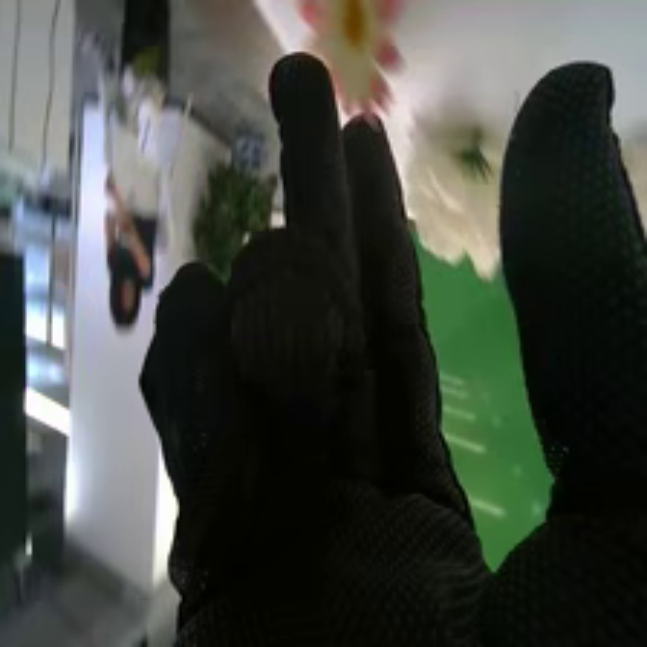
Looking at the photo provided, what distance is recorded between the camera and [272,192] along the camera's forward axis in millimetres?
3103

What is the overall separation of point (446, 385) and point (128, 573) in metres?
3.08

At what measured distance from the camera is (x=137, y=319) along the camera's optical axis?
2612 millimetres

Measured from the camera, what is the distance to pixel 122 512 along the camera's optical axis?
9.738 feet

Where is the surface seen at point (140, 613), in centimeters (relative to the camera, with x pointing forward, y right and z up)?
(292.8, -168.8, -149.2)

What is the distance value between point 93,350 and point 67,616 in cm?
131.0

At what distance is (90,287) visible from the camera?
297.1 cm

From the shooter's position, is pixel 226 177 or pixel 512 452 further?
pixel 226 177

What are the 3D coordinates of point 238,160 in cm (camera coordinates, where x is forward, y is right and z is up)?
(314.4, -85.1, 87.4)

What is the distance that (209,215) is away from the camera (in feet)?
10.18

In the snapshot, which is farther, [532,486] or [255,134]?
[255,134]

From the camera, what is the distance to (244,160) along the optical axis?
10.303ft

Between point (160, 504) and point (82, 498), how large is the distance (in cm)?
82.6

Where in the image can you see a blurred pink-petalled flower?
(353,27)

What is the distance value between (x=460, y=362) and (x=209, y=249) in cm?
252.1

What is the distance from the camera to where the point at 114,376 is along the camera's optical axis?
296.0 cm

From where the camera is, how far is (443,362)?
49.24 inches
